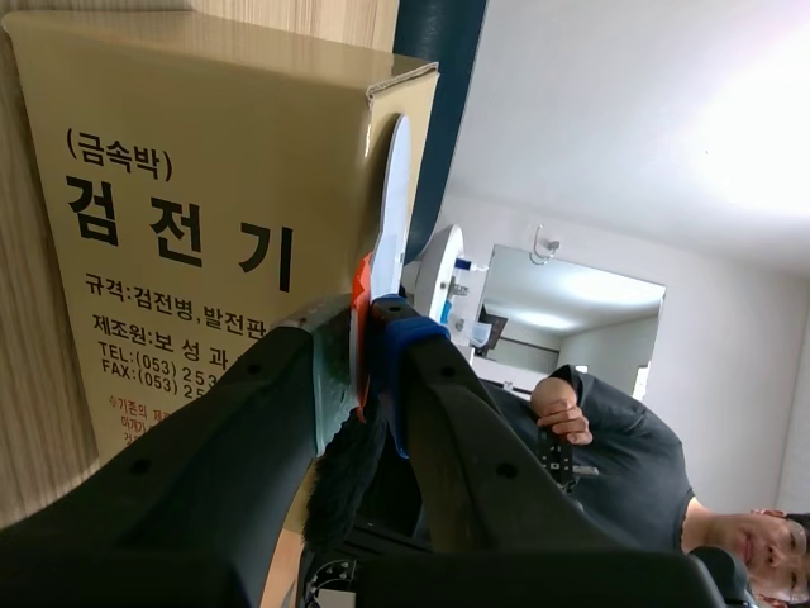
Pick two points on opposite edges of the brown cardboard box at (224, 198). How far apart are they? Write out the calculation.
Actual size ≈ 12.8 cm
Opposite edges: (53, 237), (420, 155)
Size in the image = √((420 − 53)² + (237 − 155)²) = 376 px
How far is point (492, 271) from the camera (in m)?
2.918
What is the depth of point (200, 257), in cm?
15.0
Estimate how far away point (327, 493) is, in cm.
18.1
